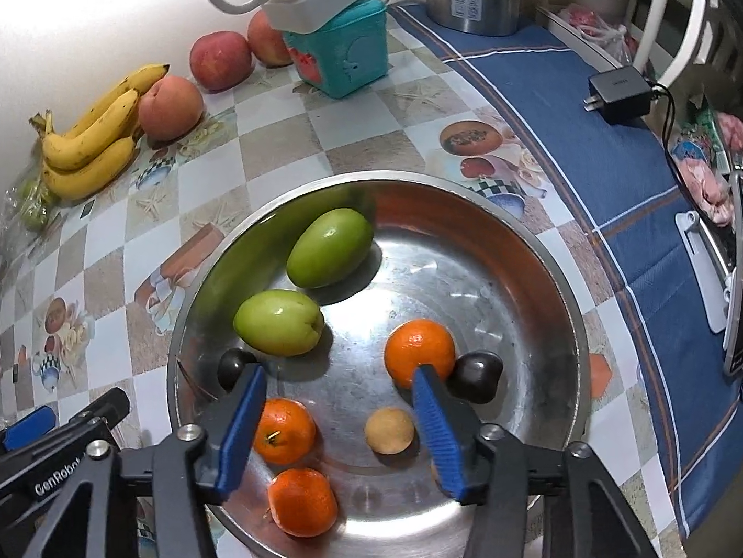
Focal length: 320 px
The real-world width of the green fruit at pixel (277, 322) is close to 4 cm.
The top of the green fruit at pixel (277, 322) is 3 cm above the table.
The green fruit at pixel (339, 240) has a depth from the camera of 18 cm.
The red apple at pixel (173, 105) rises 6 cm from the table.
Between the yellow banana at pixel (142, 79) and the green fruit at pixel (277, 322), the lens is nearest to the green fruit.
